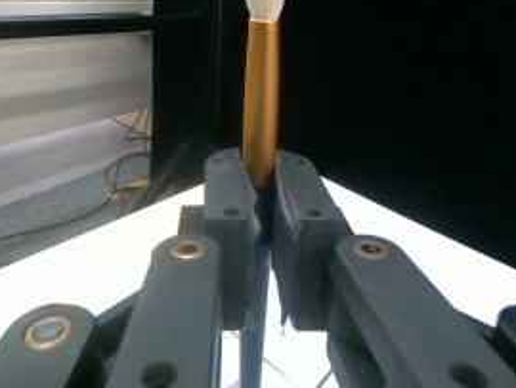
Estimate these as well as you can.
Could you estimate how far the gold ferrule is from the camera? Reply in plain English. -> It's 3.6 inches away.
Length of the gold ferrule (longest side)? Reply in plain English. -> Around 1.5 inches, longest side.
